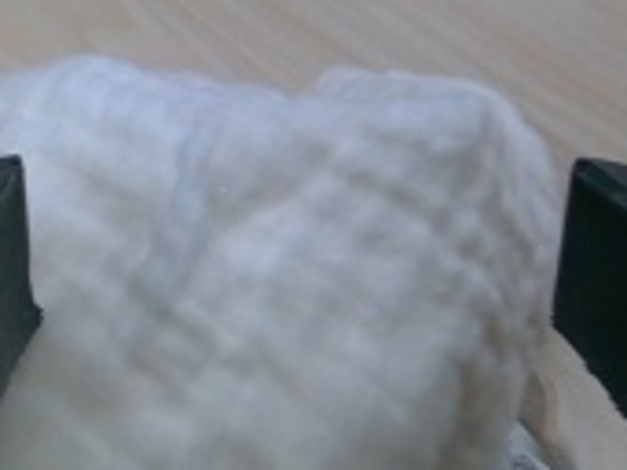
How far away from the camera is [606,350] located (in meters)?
0.09

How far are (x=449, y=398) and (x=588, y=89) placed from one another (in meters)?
0.10

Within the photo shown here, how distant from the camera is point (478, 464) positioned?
150 millimetres

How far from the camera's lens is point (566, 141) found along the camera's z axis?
19.1 centimetres

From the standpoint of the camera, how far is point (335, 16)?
0.704 feet

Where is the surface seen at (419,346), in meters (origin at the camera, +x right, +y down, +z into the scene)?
(0.018, 0.019, 0.142)

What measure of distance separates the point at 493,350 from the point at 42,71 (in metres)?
0.13

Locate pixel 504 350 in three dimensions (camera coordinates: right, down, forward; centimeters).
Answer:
(3.4, 2.0, 15.0)

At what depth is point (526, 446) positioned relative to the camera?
160 millimetres

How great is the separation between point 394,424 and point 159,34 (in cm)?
12.8

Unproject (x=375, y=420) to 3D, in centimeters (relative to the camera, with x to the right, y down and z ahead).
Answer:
(1.0, 3.2, 14.5)

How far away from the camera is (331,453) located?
0.474 ft

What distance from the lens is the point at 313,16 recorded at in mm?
215

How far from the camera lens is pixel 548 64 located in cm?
20.2

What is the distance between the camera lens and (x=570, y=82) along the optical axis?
198 millimetres
